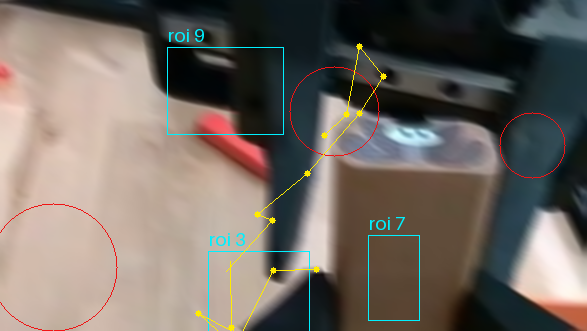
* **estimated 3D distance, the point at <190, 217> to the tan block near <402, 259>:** 32 cm
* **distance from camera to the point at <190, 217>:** 40 cm
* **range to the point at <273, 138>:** 14 cm
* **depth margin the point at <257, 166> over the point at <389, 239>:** 35 cm
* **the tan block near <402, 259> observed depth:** 9 cm
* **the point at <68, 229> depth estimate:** 37 cm
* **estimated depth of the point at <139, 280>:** 35 cm
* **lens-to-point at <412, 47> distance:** 17 cm
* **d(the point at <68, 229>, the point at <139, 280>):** 6 cm
